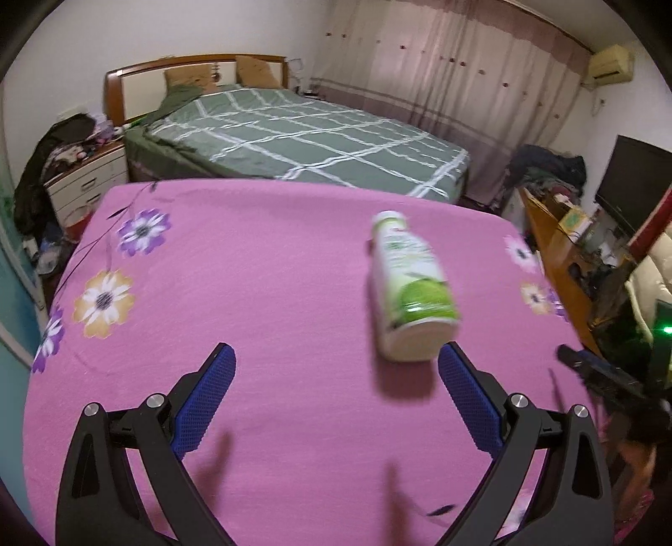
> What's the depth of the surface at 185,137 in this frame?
Maybe 36.1 inches.
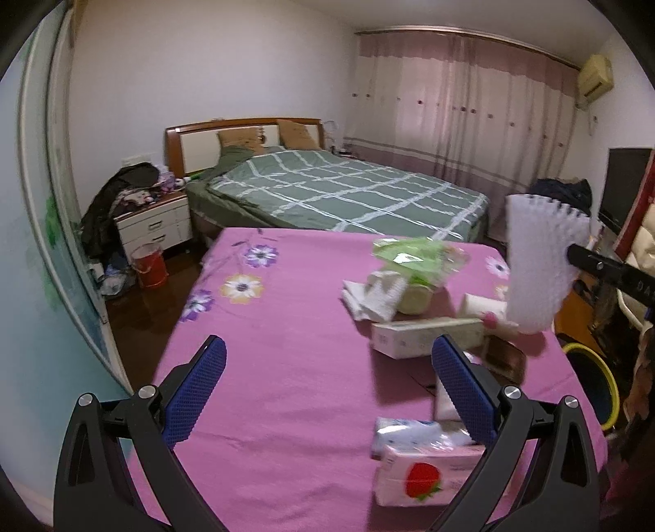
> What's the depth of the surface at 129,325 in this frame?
Maybe 44.8 inches.
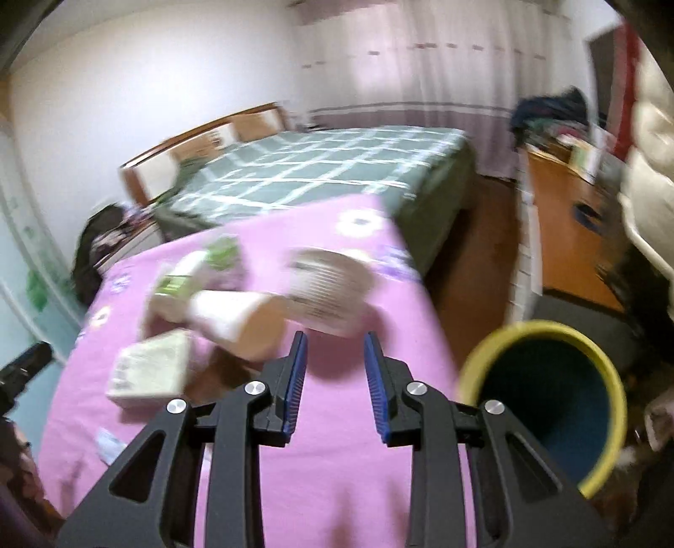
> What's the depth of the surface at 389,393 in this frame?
Maybe 3.0 inches.
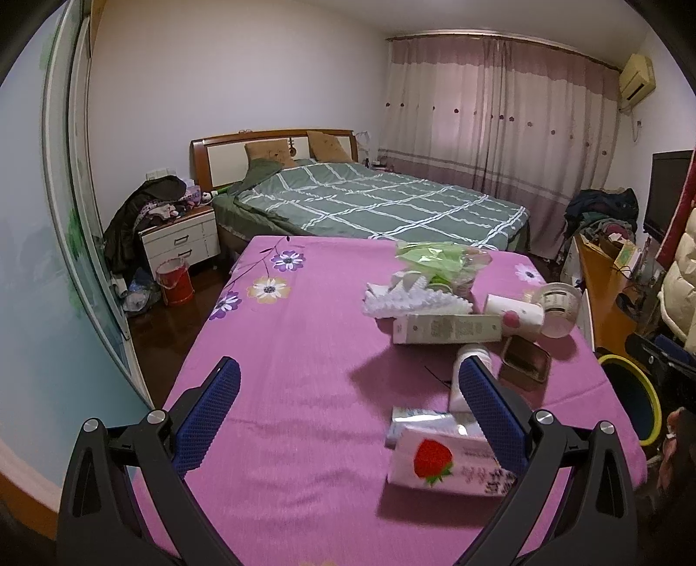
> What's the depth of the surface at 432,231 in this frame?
Maybe 45.4 inches.
